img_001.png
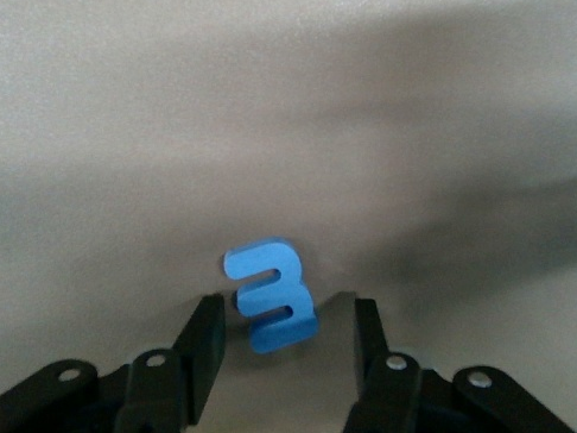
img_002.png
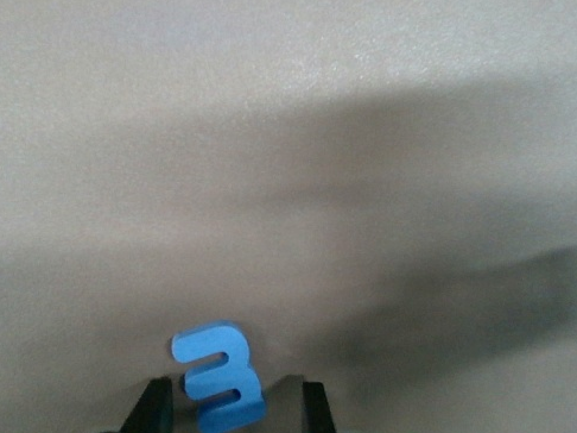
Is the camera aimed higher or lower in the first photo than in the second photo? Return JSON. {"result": "lower"}
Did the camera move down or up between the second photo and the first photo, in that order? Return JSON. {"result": "down"}
